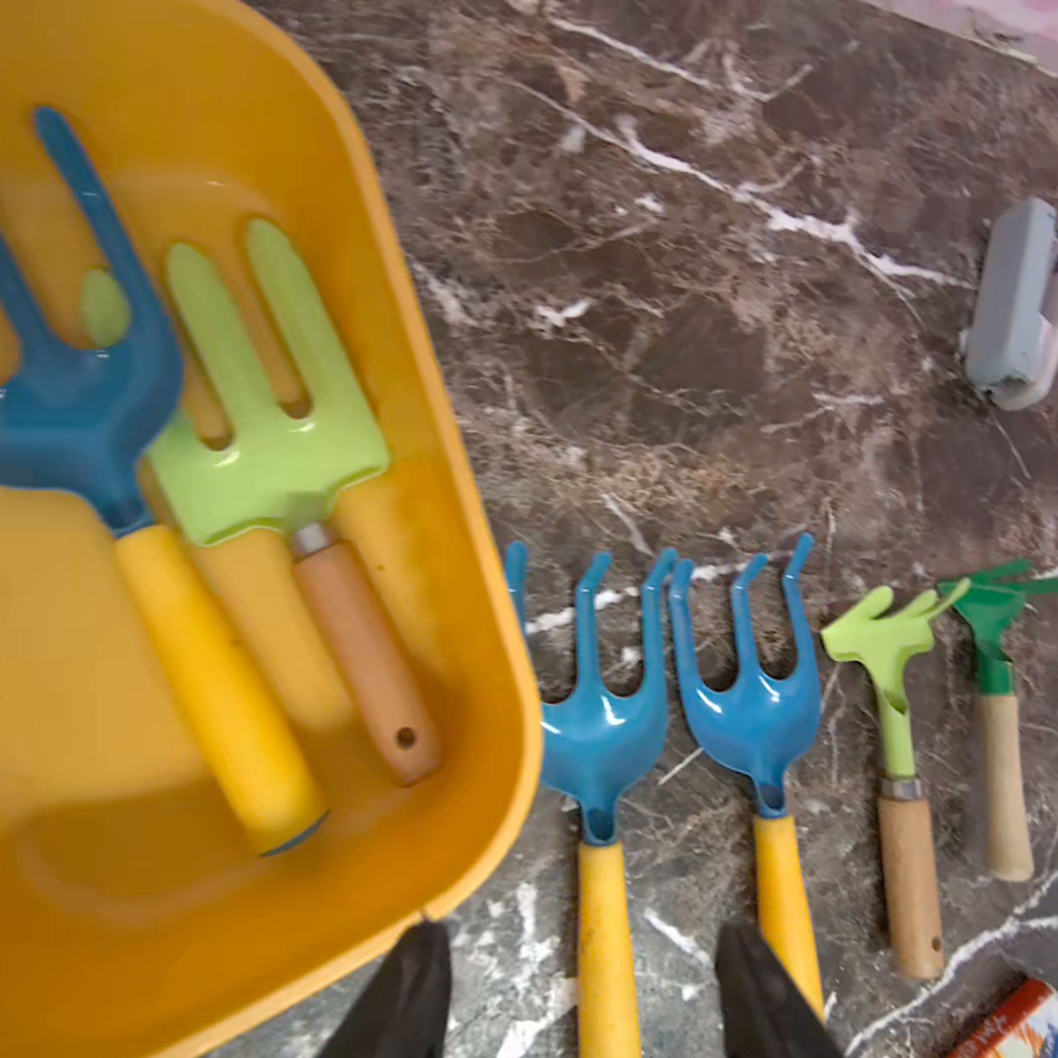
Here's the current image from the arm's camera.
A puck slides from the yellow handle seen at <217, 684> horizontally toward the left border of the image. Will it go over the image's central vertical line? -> no
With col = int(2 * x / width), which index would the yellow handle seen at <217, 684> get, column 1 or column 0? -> column 0
